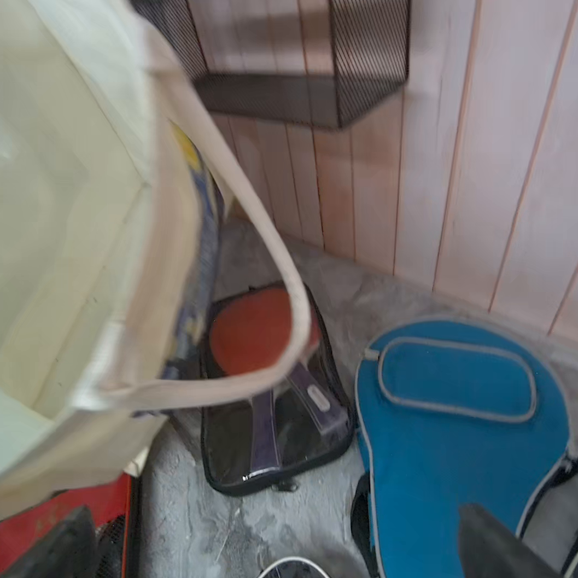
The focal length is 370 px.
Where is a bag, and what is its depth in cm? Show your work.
Pixel: (459, 398)
Edges: (370, 576), (502, 334)
Size in pixels = sqrt((502 - 370)^2 + (576 - 334)^2) = 276 px
Physical size: about 27.6 cm
Distance from the camera = focal length * physical size / size in pixels = 370 * 27.6 / 276 = 37.0 cm
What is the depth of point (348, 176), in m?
0.555
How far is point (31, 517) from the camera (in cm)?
38.6
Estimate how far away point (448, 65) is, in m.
0.378
